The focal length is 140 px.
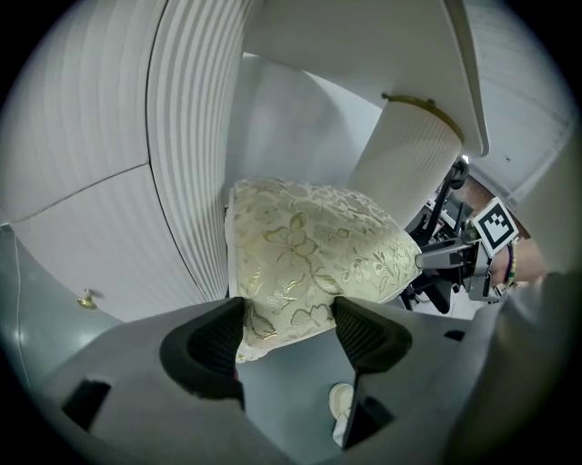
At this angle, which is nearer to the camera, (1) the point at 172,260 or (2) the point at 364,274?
(2) the point at 364,274

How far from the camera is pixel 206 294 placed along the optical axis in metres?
0.28

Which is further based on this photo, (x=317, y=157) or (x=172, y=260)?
(x=317, y=157)

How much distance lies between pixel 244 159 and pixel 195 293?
0.53 m

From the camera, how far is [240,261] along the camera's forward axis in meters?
0.10

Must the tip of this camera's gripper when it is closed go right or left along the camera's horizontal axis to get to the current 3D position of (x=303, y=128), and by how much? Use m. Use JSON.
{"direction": "right", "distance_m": 0.047}

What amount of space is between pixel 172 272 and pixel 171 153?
16.1 centimetres

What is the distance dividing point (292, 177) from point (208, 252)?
557mm

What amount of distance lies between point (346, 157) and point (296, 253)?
0.76m

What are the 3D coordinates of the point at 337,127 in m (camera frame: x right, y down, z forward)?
(0.222, -0.483, 0.536)

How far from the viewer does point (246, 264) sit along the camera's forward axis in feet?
0.32

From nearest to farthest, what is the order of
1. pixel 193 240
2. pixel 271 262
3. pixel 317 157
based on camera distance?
pixel 271 262, pixel 193 240, pixel 317 157

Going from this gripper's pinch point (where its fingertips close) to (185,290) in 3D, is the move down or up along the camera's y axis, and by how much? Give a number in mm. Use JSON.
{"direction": "down", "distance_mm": 56}

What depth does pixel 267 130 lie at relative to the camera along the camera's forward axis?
0.47 m

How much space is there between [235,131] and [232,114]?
0.06m

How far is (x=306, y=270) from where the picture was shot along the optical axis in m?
0.10

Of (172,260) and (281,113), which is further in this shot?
(281,113)

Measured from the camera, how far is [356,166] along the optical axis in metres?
0.43

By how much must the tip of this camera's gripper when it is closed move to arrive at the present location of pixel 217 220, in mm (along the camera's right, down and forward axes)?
(-147, -72, 134)

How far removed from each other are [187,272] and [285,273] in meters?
0.19

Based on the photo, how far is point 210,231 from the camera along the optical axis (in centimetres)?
22.2

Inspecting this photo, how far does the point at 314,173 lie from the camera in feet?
2.27

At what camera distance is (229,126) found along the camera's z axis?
418mm

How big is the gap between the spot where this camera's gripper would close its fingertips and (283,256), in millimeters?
37

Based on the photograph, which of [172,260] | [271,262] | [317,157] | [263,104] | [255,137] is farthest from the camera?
[317,157]

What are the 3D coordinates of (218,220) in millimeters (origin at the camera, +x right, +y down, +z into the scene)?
(-140, -19, 250)

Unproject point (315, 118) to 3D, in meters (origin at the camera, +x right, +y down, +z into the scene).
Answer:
(0.106, -0.479, 0.486)
